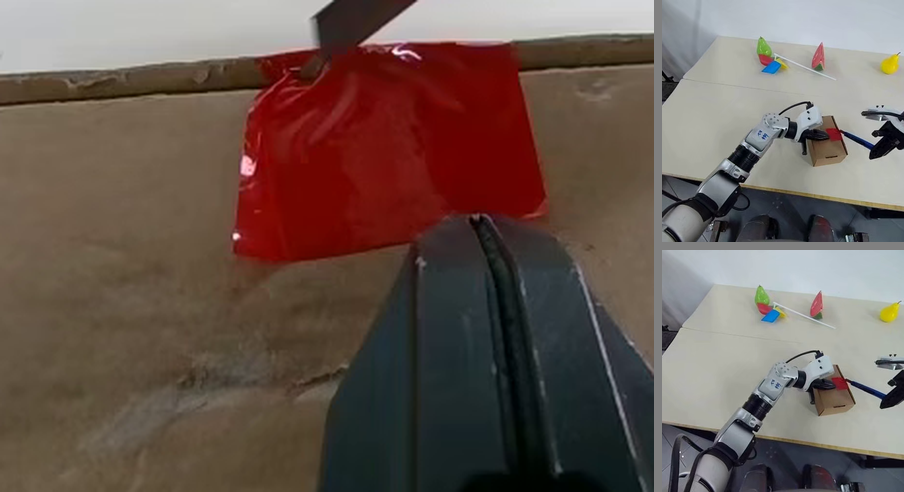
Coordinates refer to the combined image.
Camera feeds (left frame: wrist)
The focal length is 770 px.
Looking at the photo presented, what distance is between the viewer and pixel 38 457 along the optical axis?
9.6cm

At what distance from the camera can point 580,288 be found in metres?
0.070

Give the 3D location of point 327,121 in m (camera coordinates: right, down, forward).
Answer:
(0.000, -0.019, 0.115)

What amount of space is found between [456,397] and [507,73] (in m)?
0.072

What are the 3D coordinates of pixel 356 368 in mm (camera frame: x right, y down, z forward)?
(3, 11, 68)

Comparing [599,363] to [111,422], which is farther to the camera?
[111,422]

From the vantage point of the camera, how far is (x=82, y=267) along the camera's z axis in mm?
111

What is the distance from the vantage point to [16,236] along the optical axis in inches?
4.48

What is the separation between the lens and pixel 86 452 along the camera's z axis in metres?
0.095

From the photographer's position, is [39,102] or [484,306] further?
[39,102]

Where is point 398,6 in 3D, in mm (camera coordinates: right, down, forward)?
(11, -37, 116)

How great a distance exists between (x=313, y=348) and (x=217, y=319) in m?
0.014

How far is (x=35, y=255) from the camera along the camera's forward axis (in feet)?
0.367

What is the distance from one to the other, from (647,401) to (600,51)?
0.287ft

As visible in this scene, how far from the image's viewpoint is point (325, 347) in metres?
0.098

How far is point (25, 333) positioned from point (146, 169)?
2.9 cm

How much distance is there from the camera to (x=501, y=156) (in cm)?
11.1

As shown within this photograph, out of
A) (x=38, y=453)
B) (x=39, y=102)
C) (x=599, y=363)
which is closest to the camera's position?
(x=599, y=363)

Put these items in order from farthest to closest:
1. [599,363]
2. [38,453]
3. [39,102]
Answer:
[39,102]
[38,453]
[599,363]

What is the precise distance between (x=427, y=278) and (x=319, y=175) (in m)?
0.043

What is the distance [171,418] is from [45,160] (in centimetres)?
4.9

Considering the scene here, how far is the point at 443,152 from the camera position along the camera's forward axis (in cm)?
11.2

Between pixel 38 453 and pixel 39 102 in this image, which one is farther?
pixel 39 102
